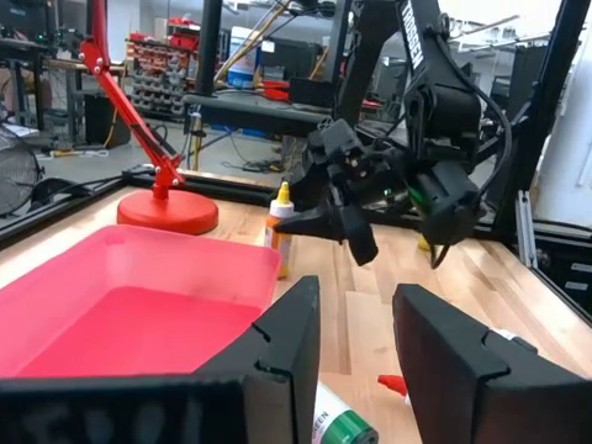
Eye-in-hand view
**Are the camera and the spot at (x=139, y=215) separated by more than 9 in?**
yes

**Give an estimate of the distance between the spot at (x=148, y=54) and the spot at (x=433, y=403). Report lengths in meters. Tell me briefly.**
distance from the spot at (x=148, y=54) to the spot at (x=433, y=403) is roughly 3.198 m

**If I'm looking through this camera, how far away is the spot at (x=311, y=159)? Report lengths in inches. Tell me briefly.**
Looking through the camera, the spot at (x=311, y=159) is about 16.8 in away.

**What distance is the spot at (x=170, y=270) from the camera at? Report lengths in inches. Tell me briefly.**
The camera sees the spot at (x=170, y=270) at a depth of 14.3 in.

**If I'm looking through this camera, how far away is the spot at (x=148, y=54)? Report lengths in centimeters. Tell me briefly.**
The spot at (x=148, y=54) sits 285.3 cm from the camera.

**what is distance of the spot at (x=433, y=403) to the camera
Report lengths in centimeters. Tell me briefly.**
The camera sees the spot at (x=433, y=403) at a depth of 7.7 cm.

